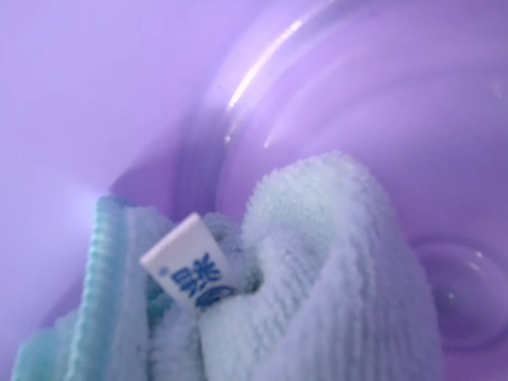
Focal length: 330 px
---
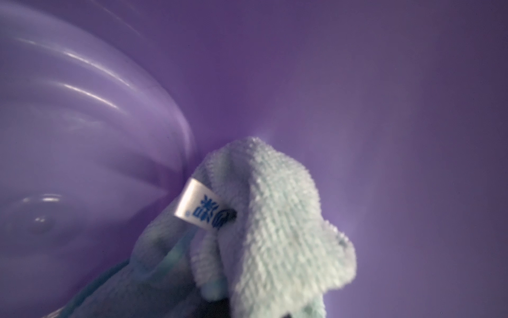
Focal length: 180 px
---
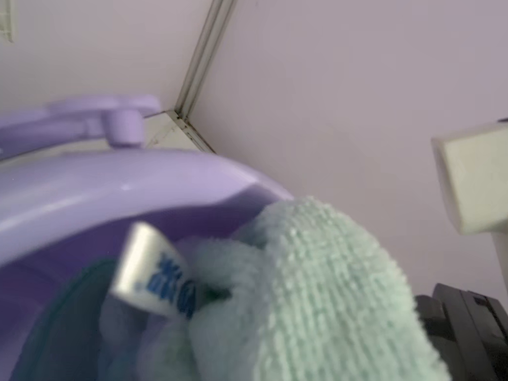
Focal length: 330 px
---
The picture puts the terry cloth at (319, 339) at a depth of 5.6 centimeters.
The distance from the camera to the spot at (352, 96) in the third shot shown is 59.9 centimeters.
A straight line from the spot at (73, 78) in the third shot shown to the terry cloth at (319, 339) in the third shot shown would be 58.5 centimeters long.
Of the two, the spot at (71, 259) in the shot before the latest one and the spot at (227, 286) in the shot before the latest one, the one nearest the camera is the spot at (227, 286) in the shot before the latest one.
